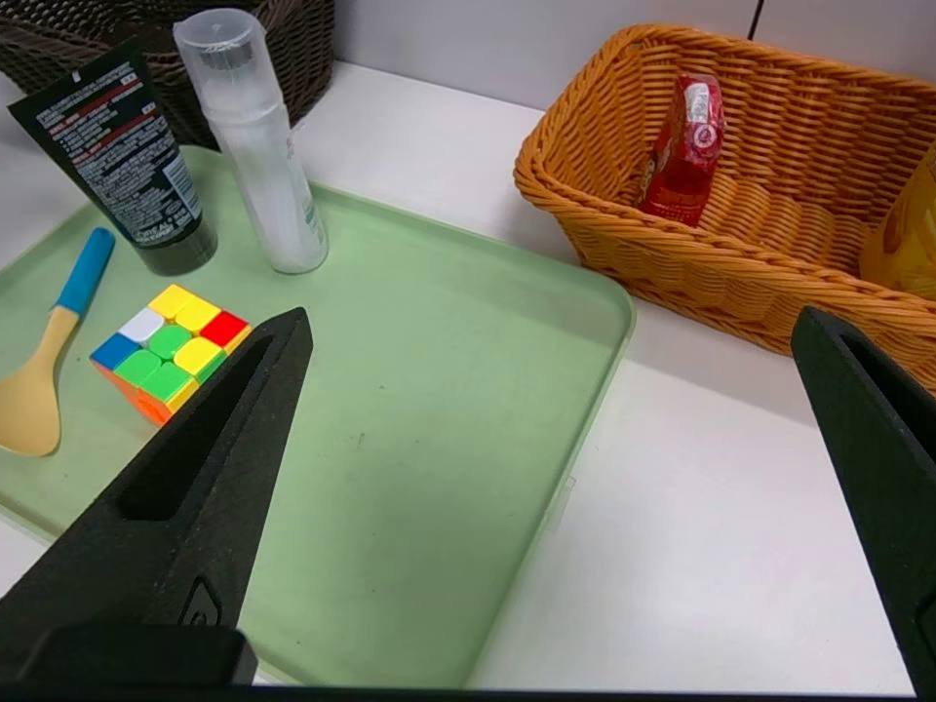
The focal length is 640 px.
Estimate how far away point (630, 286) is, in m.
0.387
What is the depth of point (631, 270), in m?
0.369
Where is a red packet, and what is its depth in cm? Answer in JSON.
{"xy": [686, 147], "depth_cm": 33.3}
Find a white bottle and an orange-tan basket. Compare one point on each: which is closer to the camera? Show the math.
White bottle: at (218, 35), depth ~ 29.0 cm
Orange-tan basket: at (834, 123), depth ~ 39.5 cm
Depths: 29.0 < 39.5
Closer to the camera: white bottle
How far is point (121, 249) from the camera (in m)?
0.434
